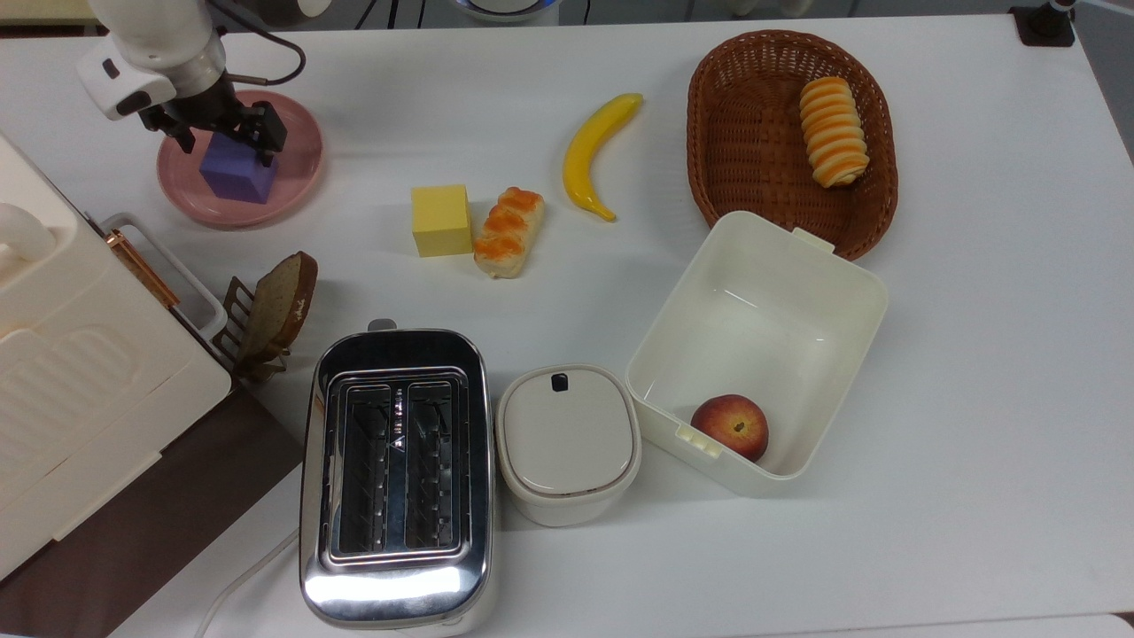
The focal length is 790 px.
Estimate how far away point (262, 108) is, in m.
0.842
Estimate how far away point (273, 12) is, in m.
0.688
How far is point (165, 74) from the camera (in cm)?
72.4
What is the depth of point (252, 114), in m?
0.840
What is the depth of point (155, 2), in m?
0.648
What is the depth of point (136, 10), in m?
0.646
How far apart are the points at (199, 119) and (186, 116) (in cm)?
1.2
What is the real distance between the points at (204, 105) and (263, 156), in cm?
12.1
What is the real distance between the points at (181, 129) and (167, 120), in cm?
3.4
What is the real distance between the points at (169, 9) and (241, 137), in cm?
21.2
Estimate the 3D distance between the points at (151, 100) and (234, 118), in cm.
10.3
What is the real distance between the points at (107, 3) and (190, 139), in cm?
29.6
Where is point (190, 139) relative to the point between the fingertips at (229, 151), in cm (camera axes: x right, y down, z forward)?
-4.2, -1.3, -0.9
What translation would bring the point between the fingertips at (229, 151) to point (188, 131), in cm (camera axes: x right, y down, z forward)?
-4.0, -1.9, -1.9
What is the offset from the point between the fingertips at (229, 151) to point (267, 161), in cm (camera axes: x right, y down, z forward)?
4.8, 1.4, -1.1
